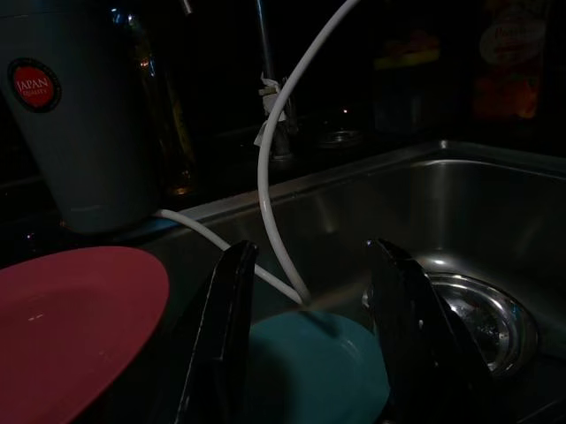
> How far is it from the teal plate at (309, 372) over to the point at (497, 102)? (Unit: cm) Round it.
Roughly 46 centimetres.
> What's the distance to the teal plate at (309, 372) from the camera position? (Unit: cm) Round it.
Close to 43 centimetres.
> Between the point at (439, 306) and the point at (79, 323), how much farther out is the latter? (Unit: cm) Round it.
17 centimetres farther.
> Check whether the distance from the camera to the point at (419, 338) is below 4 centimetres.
No
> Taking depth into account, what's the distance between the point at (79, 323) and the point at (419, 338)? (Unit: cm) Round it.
They're about 25 centimetres apart.
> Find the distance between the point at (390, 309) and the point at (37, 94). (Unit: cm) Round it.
Best guess: 36 centimetres.
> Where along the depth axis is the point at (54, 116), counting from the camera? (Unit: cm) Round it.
The depth is 33 centimetres.
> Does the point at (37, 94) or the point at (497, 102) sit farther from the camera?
My answer is the point at (497, 102).
